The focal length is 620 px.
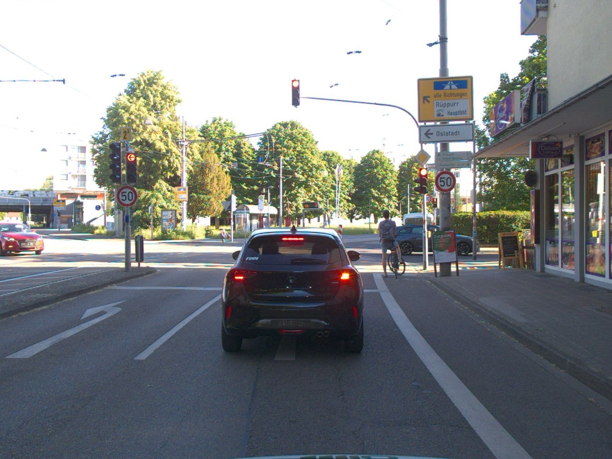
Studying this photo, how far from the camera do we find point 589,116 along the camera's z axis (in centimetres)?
1144

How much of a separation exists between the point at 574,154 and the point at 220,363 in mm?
10712

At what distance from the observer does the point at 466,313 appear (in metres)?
10.5

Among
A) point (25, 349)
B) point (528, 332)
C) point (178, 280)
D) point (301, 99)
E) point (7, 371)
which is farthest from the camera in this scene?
point (301, 99)

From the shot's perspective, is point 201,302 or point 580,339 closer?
point 580,339

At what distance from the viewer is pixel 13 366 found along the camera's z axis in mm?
6513

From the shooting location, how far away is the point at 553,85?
15402mm

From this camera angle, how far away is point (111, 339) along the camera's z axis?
803 cm

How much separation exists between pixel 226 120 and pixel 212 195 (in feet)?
55.7

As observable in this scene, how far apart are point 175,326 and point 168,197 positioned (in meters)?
51.9

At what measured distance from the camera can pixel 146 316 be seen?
10.1 meters

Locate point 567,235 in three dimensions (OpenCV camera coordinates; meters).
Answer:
(6.44, 0.14, 15.09)

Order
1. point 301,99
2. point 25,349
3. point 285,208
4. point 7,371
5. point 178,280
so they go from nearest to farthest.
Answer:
point 7,371 < point 25,349 < point 178,280 < point 301,99 < point 285,208

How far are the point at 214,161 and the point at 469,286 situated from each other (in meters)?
52.1

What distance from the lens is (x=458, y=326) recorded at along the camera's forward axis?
924 cm

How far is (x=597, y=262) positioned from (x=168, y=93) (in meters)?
52.1

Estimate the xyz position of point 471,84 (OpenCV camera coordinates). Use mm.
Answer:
(4671, -3897, 17296)

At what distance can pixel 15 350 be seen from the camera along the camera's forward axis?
7.36m

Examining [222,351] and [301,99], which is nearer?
[222,351]

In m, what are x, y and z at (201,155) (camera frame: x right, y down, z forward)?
(-10.89, -7.38, 64.40)

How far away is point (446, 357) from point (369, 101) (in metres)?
14.6

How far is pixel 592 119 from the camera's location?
11734 millimetres

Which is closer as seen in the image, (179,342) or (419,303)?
(179,342)
